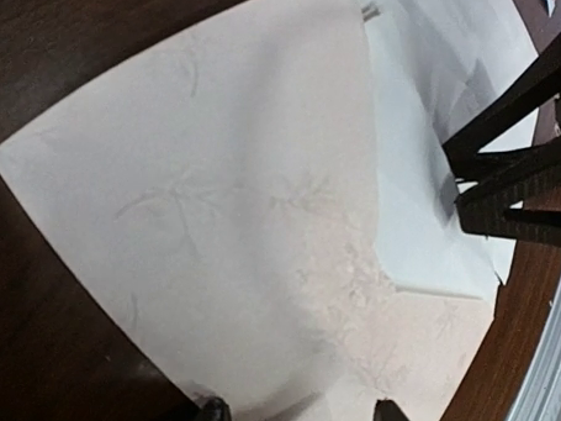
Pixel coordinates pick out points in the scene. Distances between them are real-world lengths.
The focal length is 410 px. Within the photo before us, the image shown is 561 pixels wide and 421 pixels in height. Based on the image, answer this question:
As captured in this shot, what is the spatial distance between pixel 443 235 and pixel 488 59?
0.368 ft

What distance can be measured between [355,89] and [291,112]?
0.028m

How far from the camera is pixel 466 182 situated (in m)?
0.159

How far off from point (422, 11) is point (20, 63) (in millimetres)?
151

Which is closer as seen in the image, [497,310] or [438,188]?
[438,188]

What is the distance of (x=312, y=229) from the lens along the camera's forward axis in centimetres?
11.3

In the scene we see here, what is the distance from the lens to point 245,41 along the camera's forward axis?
0.101 meters

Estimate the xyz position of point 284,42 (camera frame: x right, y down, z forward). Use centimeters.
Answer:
(0.1, -4.6, 10.9)

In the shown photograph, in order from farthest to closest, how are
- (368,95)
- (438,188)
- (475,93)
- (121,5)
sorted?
(475,93)
(438,188)
(368,95)
(121,5)

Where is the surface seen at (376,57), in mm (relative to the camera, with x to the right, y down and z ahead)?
(32, -52, 132)

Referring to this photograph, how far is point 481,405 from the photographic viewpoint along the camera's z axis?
189mm

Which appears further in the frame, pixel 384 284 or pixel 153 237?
pixel 384 284

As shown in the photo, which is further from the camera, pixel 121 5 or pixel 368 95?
pixel 368 95

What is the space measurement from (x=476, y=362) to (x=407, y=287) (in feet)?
0.276

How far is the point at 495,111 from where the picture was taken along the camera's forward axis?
0.455 ft

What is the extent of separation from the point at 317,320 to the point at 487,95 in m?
0.152

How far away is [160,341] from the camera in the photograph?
0.087m

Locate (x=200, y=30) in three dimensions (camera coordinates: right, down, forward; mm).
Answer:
(-20, -44, 93)

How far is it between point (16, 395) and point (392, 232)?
0.383 ft

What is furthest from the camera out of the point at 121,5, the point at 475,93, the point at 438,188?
the point at 475,93

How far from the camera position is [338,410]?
4.71 inches

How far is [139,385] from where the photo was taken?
0.276ft

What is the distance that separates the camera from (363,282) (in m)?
0.125
